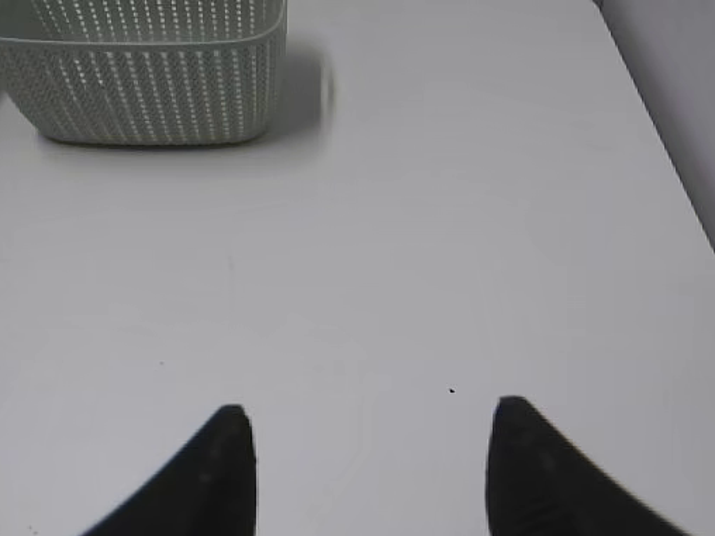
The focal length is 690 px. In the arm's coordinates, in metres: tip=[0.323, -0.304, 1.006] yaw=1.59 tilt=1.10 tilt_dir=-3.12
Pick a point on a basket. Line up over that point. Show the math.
Basket: pixel (141, 72)
Going straight down, the gripper lands: below the image
Error right in the image ≈ -0.141 m
Error up in the image ≈ 0.342 m
Image right, in the arm's axes = (cos(yaw), sin(yaw)) = (cos(1.59), sin(1.59)) = (-0.019, 1.000)
Image up, in the arm's axes = (-sin(yaw), cos(yaw)) = (-1.000, -0.019)
Move = error right · image right + error up · image up = -0.141 · (-0.019, 1.000) + 0.342 · (-1.000, -0.019) = (-0.339, -0.147) m
Goal = tip + move = (0.323, -0.304) + (-0.339, -0.147) = (-0.016, -0.451) m
Length of the move = √((-0.339)² + (-0.147)²) = 0.369 m
Lined up already (within 0.02 m)? 0.369 ≥ 0.02, so no
